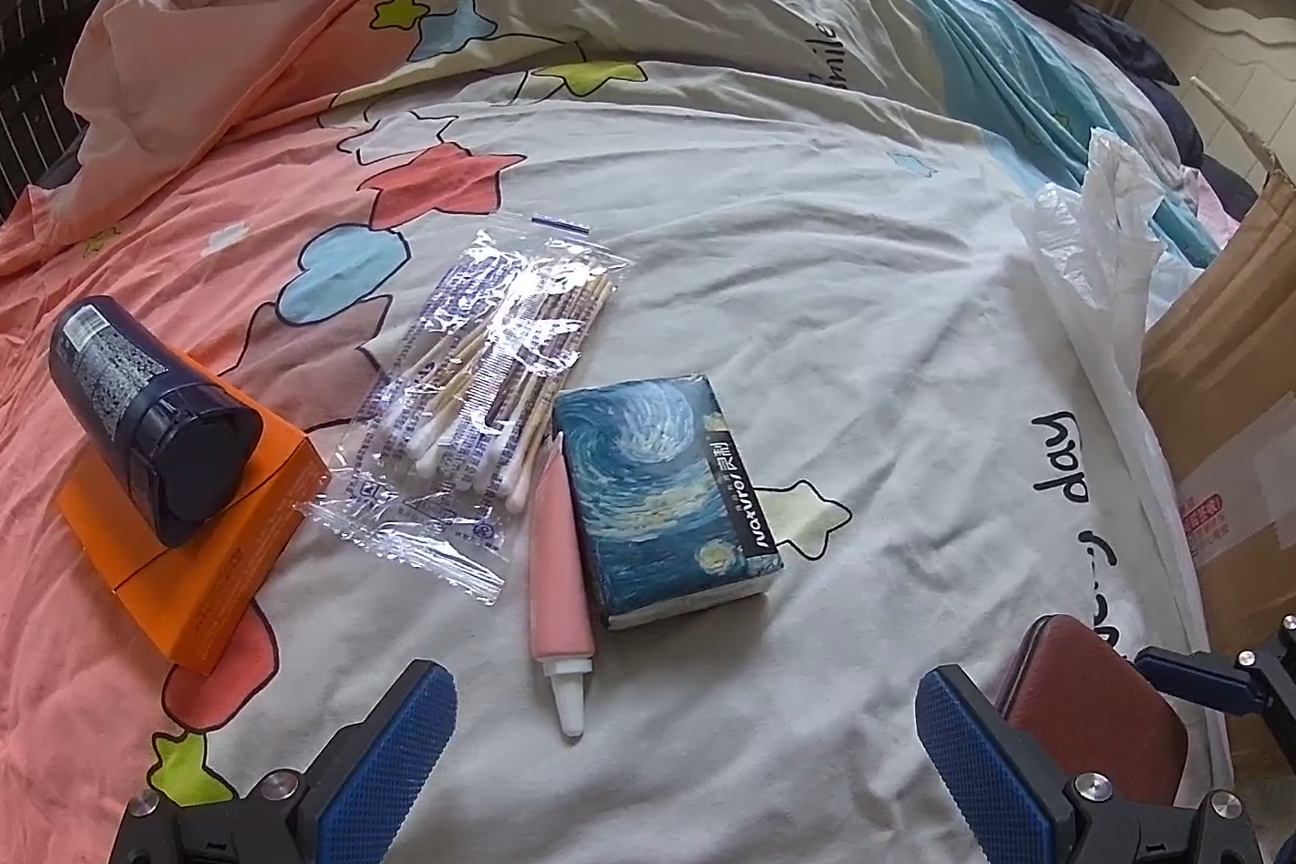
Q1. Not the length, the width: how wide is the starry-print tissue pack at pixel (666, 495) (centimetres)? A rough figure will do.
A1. approx. 4 cm

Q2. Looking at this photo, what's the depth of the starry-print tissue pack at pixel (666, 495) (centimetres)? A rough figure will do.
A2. approx. 14 cm

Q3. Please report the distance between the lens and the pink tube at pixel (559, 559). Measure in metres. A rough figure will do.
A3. approx. 0.13 m

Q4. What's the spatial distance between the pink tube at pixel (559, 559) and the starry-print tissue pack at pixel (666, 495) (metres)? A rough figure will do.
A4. approx. 0.03 m

